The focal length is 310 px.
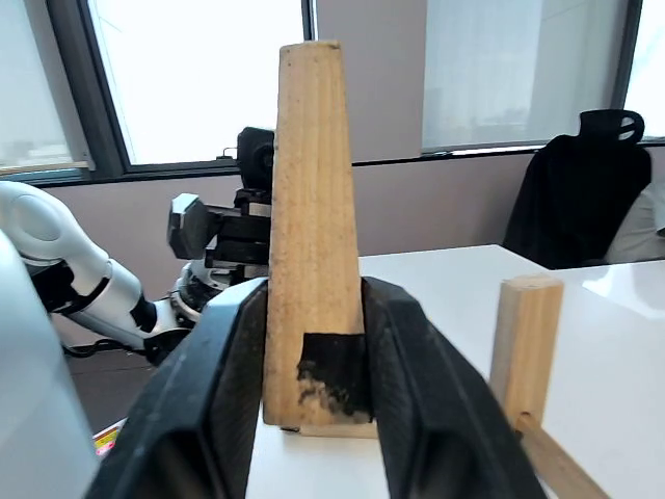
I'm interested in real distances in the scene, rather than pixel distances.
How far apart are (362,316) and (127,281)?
0.35 metres

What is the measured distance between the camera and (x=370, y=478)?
0.32m

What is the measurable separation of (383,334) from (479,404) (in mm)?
24

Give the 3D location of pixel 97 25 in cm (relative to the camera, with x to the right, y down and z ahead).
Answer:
(-83.1, -87.0, 111.7)

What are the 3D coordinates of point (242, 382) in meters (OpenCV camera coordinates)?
(-0.019, 0.025, 0.070)

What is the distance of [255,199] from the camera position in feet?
0.68

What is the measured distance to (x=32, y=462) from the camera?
0.21 metres

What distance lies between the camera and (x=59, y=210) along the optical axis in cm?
28.3

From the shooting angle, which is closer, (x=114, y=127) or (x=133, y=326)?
(x=133, y=326)

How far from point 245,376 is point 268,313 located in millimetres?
23

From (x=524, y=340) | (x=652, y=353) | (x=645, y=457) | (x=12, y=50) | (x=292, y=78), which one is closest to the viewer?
(x=292, y=78)

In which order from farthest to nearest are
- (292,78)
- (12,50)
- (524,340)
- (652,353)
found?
(12,50), (652,353), (524,340), (292,78)

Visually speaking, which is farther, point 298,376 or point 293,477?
point 293,477

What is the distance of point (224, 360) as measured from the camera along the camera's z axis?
0.06 m

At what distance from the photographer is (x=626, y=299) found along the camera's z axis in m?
0.58

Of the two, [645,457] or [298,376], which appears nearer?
[298,376]

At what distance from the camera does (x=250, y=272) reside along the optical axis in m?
0.20

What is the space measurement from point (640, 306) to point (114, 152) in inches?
64.76

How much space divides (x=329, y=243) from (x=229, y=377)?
2.06 inches

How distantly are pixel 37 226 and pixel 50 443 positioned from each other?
173 mm

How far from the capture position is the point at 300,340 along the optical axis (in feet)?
0.29

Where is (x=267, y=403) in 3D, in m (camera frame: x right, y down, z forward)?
(-0.016, 0.036, 0.082)

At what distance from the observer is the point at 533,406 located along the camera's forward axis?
0.702 ft
